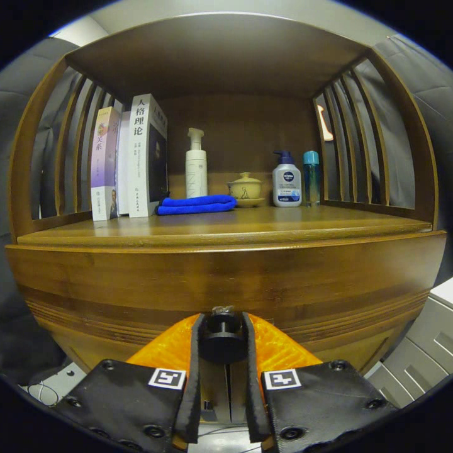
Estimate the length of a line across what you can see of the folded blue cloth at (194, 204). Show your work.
Actual size ~ 13.2 cm
Edges: (159, 207), (236, 202)
Size in the image = sqrt((236 - 159)**2 + (207 - 202)**2) = 77 px
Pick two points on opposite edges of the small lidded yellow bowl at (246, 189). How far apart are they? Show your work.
Actual size ~ 6.7 cm
Edges: (229, 191), (261, 189)
Size in the image = sqrt((261 - 229)**2 + (191 - 189)**2) = 32 px
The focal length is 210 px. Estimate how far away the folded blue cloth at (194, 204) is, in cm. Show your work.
Distance from the camera = focal length * actual size / size in the image = 210 * 13.2 / 77 = 36.0 cm
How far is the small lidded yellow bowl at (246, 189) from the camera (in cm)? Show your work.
Distance from the camera = focal length * actual size / size in the image = 210 * 6.7 / 32 = 44.0 cm
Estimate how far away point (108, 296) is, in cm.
15.7
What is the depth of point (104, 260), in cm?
15.4
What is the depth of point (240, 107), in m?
0.445
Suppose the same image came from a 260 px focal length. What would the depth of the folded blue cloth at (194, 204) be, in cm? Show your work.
Distance from the camera = focal length * actual size / size in the image = 260 * 13.2 / 77 = 44.6 cm
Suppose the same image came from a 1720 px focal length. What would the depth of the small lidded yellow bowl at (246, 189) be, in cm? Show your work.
Distance from the camera = focal length * actual size / size in the image = 1720 * 6.7 / 32 = 360.1 cm
